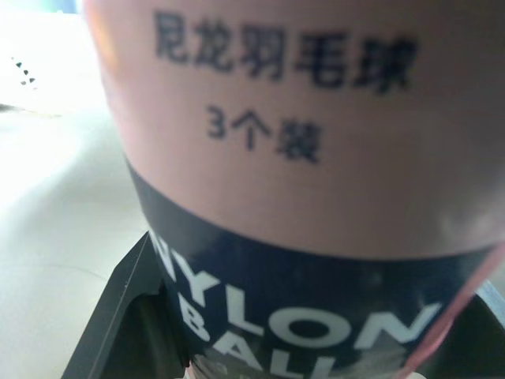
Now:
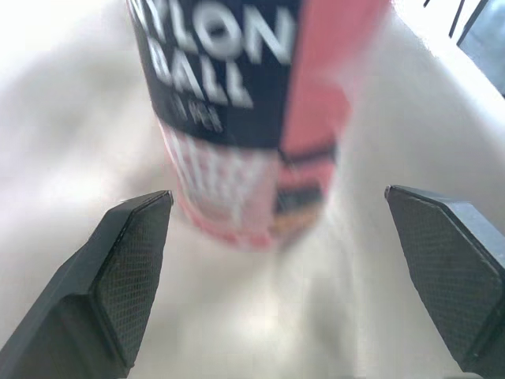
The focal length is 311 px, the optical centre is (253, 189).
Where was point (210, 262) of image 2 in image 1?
out of view
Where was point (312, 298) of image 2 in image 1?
out of view
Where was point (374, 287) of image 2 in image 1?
out of view
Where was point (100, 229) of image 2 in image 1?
on the gripper
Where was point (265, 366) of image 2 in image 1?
out of view
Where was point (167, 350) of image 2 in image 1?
out of view
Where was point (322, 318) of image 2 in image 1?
out of view
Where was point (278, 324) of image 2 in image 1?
out of view
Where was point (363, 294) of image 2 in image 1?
out of view
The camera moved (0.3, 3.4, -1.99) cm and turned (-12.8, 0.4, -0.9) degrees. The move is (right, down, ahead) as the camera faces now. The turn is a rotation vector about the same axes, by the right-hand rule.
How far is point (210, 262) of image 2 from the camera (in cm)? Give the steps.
Match in image 1: out of view, so can't triangulate
Depth by eye ≈ 11.4 cm
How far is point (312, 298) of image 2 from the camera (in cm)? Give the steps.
Match in image 1: out of view, so can't triangulate
Depth by eye ≈ 10.6 cm
